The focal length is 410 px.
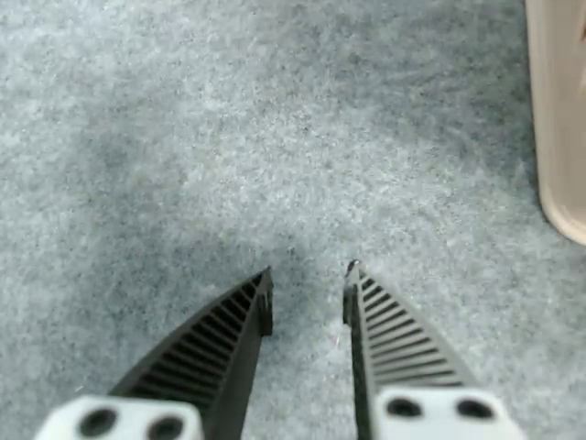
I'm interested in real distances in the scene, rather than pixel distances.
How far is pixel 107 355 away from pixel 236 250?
0.213 feet

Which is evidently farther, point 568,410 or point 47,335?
point 47,335

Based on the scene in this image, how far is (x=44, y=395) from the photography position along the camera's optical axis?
16.3 cm

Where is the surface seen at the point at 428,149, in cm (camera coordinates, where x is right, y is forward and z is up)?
(5.1, 15.5, 2.6)

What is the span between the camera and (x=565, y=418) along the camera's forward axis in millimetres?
126

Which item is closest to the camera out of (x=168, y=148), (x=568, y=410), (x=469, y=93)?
(x=568, y=410)

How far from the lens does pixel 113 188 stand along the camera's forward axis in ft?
0.586

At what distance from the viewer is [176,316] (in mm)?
160

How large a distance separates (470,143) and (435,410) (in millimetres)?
110

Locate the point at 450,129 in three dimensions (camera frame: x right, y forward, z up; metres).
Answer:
(0.059, 0.155, 0.034)

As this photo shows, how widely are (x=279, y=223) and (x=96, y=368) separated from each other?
9.1 centimetres

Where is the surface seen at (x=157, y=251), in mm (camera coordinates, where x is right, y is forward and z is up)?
(-55, 168, -13)

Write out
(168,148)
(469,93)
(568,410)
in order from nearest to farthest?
1. (568,410)
2. (469,93)
3. (168,148)

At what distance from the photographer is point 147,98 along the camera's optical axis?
18.6 centimetres

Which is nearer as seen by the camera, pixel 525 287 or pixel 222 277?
pixel 525 287

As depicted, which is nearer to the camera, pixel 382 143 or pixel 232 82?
pixel 382 143

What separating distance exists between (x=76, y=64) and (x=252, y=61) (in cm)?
8.9

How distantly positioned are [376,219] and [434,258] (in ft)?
0.079

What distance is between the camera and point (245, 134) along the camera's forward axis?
0.171m

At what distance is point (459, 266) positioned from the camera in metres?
0.143

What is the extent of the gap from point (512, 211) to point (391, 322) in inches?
2.98

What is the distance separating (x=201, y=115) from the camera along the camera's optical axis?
0.583ft

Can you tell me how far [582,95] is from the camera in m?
0.119
